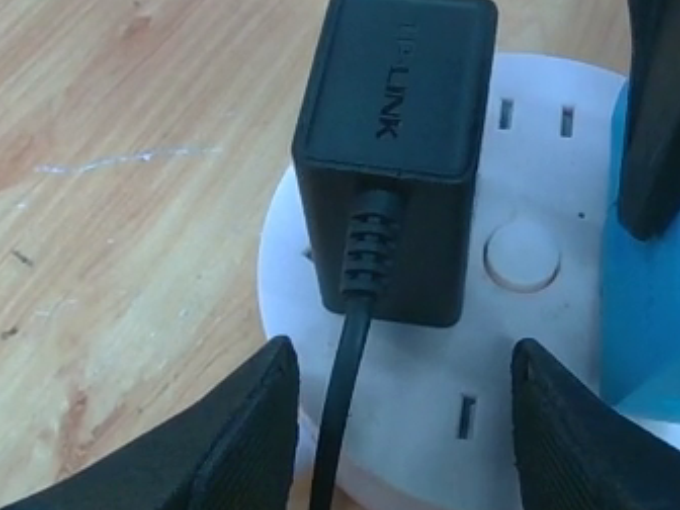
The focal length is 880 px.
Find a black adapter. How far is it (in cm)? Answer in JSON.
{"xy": [395, 100], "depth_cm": 12.3}
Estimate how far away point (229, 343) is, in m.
0.189
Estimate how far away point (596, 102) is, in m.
0.185
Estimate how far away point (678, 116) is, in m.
0.109
